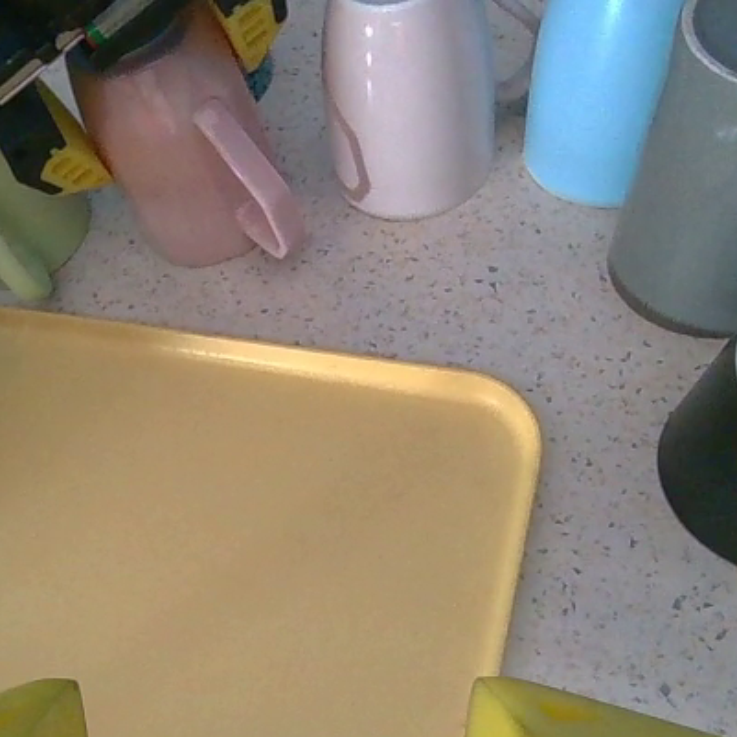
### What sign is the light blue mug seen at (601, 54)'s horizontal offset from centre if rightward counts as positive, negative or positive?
positive

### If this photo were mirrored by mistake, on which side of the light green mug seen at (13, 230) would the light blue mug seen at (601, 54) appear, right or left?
left

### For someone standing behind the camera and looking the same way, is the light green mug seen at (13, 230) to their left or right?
left

